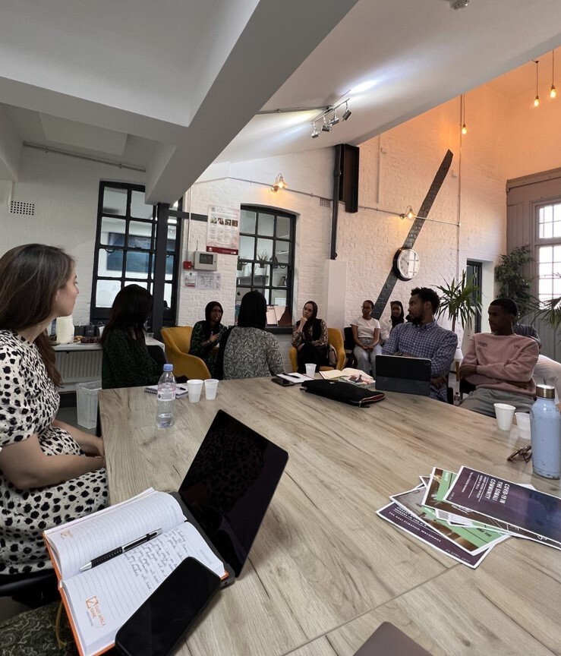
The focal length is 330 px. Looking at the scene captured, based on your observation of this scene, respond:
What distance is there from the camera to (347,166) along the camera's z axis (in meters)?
5.51

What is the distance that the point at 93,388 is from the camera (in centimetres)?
317

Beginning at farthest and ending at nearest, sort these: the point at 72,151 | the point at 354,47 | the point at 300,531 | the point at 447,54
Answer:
the point at 72,151 → the point at 447,54 → the point at 354,47 → the point at 300,531

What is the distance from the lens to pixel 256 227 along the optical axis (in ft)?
16.6

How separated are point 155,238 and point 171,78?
2.36 metres

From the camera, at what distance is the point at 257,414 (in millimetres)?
1439

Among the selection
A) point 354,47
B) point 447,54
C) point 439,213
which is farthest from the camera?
point 439,213

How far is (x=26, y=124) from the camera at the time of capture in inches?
125

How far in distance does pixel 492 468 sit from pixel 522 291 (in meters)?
7.56

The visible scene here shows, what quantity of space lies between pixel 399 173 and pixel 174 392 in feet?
20.5

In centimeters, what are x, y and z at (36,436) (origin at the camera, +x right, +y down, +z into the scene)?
(-72, 32, 96)

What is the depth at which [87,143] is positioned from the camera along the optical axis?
3.24m

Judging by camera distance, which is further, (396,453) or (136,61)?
(136,61)

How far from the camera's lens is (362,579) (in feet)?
1.90

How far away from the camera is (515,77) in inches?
262

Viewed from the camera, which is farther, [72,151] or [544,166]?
[544,166]

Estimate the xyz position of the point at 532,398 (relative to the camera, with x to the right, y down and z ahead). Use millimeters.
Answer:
(1665, 464, 2160)

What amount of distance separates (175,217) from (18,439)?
3.92 m

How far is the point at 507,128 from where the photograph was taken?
740 cm

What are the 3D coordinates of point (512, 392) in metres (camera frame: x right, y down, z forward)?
(1.55, 0.43, 2.18)

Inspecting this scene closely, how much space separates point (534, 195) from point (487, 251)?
142 cm

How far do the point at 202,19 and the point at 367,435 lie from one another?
2.36 m

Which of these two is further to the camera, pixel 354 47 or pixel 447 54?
pixel 447 54
